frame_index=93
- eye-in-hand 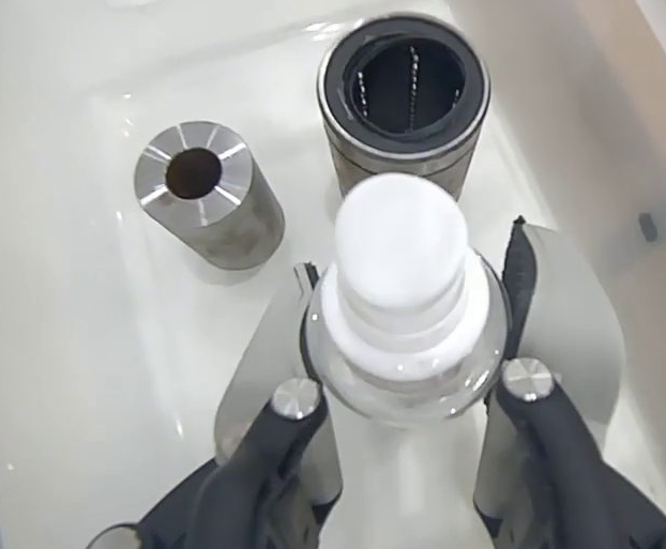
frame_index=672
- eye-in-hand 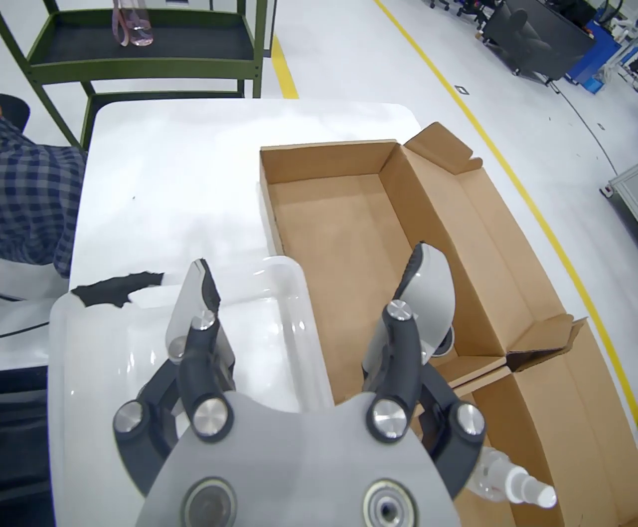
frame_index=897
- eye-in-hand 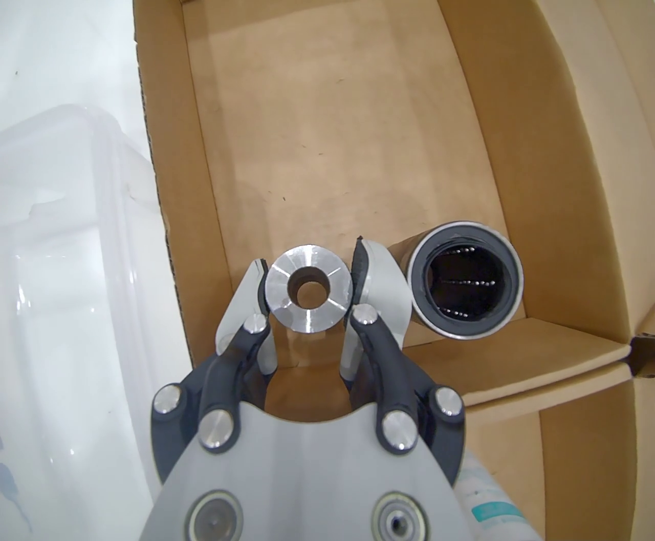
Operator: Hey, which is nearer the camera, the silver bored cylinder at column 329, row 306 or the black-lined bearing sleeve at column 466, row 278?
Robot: silver bored cylinder
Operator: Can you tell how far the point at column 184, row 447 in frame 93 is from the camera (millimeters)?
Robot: 200
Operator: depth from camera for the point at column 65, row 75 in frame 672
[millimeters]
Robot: 576
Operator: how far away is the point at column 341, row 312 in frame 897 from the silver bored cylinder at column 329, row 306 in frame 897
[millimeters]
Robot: 5
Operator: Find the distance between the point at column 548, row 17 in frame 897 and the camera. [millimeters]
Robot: 110
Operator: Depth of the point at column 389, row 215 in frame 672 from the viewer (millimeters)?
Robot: 381
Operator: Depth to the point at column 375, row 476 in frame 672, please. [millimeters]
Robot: 47
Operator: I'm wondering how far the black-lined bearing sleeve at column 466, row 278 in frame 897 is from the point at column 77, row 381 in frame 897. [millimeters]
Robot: 290
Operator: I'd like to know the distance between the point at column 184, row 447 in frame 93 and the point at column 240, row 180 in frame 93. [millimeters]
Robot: 102
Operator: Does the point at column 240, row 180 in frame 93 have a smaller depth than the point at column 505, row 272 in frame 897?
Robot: no
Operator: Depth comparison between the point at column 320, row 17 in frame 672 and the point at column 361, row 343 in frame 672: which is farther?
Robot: point at column 320, row 17 in frame 672
